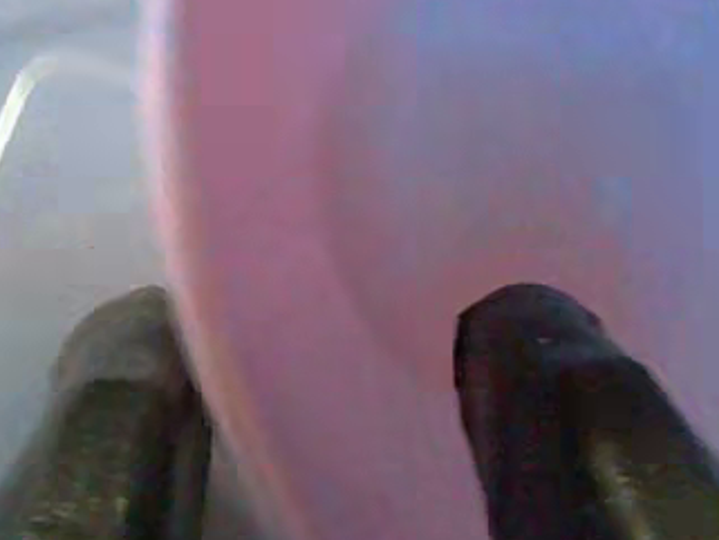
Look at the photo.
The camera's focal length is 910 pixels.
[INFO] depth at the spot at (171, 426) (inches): 3
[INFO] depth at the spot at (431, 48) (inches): 5
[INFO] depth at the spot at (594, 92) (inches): 5
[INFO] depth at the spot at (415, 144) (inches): 5
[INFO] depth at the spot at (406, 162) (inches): 5
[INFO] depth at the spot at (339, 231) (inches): 4
